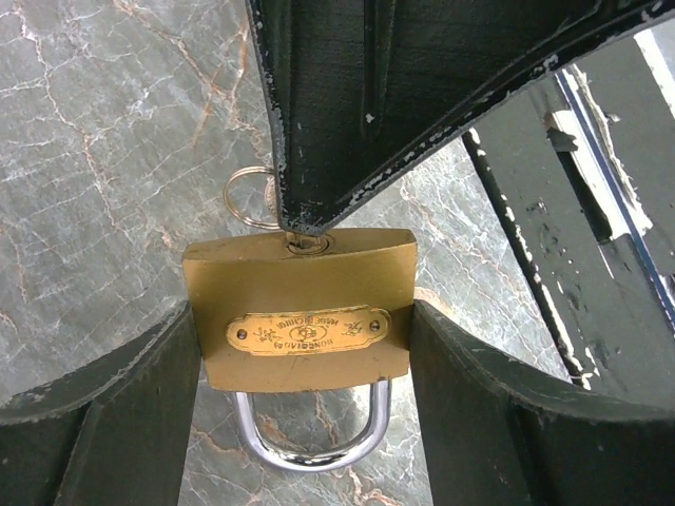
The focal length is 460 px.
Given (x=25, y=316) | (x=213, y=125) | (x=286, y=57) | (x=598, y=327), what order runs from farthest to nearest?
(x=598, y=327) → (x=213, y=125) → (x=25, y=316) → (x=286, y=57)

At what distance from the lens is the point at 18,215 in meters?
0.17

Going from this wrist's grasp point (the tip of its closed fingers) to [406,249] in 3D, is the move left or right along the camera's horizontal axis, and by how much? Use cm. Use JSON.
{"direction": "right", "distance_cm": 3.0}

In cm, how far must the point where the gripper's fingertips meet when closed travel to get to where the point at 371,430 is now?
5.4

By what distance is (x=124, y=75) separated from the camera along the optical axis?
0.604 ft

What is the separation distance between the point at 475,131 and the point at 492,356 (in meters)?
0.15

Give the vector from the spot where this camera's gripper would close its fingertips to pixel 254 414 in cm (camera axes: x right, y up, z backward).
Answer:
(-1.9, -3.8, -1.1)

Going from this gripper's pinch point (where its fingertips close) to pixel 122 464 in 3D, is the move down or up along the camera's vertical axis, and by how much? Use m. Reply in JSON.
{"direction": "down", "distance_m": 0.019}

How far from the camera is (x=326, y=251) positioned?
0.13 metres

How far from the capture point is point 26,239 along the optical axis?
0.17 m

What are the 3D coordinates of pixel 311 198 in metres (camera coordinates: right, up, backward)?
(-0.007, 0.014, -0.114)

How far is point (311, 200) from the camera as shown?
0.11 meters

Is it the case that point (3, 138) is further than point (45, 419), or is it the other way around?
point (3, 138)

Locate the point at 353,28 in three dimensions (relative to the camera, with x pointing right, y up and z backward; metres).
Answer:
(0.003, 0.043, -0.088)

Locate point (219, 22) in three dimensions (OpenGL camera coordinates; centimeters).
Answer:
(-5.2, 10.2, -19.8)

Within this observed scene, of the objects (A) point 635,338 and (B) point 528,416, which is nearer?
(B) point 528,416

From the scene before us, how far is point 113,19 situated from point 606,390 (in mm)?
276

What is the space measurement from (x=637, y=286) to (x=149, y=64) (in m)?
0.25

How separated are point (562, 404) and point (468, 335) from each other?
43 mm

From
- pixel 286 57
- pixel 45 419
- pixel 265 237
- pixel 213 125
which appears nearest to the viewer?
pixel 45 419

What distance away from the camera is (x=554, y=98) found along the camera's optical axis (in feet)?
0.77

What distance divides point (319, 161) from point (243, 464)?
128 millimetres

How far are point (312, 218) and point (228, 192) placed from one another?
8.2 centimetres

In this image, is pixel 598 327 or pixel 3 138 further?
pixel 598 327

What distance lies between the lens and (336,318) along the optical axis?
0.14 meters

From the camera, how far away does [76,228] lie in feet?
0.56

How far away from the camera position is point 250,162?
0.630 feet
